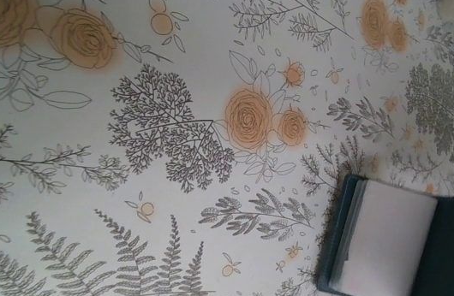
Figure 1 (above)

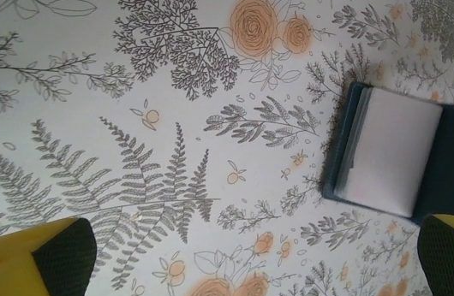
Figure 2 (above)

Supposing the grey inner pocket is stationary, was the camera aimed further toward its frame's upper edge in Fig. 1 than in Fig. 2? yes
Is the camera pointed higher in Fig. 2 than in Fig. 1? no
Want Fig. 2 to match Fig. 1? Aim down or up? up
